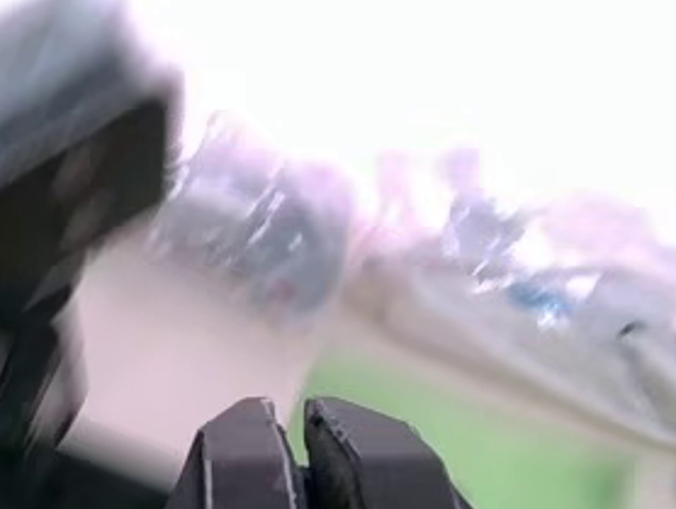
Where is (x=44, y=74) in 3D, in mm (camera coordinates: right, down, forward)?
(-41, -25, 134)

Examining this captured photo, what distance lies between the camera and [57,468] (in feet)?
0.395

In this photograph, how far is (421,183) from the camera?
504 mm

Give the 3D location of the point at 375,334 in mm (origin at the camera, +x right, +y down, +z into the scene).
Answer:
(18, 42, 505)

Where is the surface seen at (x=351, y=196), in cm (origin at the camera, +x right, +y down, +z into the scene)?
(0.5, -2.9, 50.5)

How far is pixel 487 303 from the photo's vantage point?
493 mm

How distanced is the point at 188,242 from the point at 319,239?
2.66 inches

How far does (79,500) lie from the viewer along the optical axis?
0.120 metres

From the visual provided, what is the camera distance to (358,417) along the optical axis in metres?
0.088

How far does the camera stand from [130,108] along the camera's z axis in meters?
0.140

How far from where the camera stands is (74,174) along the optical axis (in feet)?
0.453

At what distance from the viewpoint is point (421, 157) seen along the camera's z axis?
0.511 metres

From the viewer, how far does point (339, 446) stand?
8.0 cm
